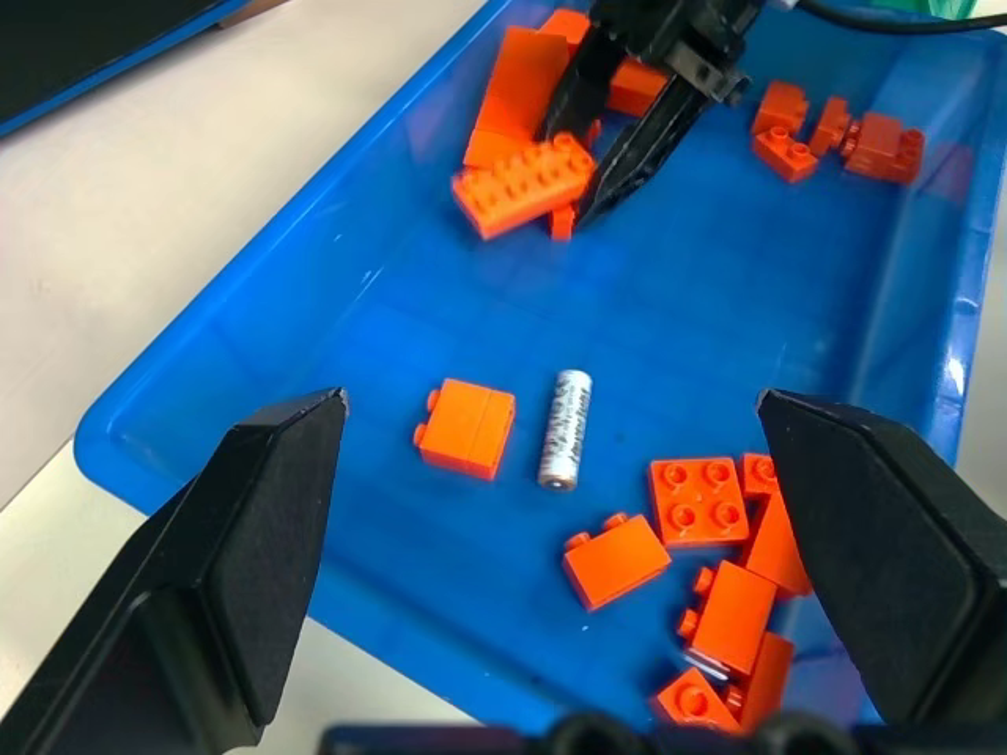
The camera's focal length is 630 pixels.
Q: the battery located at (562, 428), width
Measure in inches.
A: 0.5
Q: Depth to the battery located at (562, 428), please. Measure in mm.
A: 223
